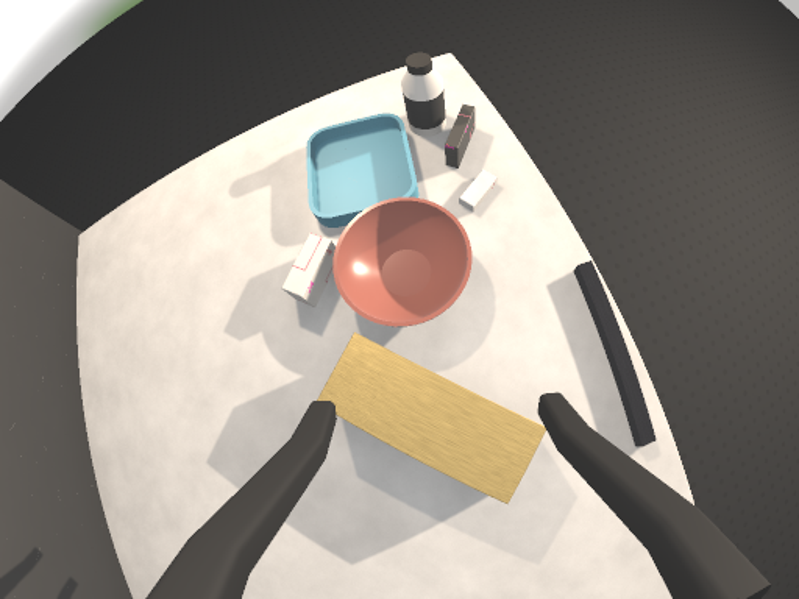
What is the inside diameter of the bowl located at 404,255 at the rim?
Approximately 0.135 meters
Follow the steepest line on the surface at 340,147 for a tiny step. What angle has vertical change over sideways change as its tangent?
Approximately 0°
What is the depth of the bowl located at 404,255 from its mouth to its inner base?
Approximately 0.042 meters
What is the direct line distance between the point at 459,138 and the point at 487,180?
Approximately 0.061 meters
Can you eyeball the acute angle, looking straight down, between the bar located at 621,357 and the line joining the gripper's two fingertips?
Approximately 76°
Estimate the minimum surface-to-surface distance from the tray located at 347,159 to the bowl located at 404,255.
Approximately 0.011 meters
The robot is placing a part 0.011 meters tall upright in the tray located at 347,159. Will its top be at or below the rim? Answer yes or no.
Yes
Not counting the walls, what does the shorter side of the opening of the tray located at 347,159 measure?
Approximately 0.122 meters
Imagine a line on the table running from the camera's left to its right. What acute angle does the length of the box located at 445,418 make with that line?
Approximately 28°
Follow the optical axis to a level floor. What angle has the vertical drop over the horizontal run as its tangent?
Approximately 71°
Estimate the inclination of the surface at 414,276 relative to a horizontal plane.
Approximately 0°
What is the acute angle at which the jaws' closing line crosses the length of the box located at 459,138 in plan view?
Approximately 67°
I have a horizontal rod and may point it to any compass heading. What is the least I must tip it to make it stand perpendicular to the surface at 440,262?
Approximately 56°
